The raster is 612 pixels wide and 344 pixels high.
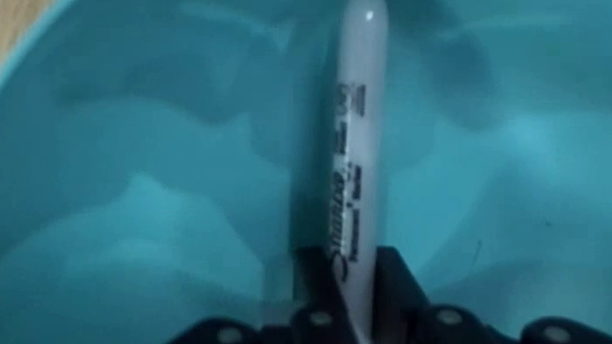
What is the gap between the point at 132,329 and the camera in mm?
159

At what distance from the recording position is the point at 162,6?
11.6cm

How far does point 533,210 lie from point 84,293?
0.396 feet

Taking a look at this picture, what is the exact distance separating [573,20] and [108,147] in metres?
0.10

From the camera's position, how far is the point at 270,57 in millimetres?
155

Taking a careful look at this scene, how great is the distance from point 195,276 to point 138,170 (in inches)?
1.38

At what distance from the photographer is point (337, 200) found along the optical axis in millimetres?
154

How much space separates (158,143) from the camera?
152 millimetres

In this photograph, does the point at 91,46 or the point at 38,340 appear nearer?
the point at 91,46

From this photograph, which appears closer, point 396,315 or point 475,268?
point 396,315

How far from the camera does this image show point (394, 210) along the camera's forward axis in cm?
18.1

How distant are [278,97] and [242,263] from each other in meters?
0.04

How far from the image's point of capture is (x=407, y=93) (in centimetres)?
17.4

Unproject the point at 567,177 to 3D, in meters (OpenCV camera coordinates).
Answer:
(0.067, 0.002, 0.178)

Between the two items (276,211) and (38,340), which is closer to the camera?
(38,340)

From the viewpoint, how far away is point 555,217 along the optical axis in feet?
0.60

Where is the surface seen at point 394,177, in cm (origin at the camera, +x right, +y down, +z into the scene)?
(2.4, 0.2, 17.9)

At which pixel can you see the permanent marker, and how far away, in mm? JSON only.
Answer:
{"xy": [363, 95], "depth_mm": 150}
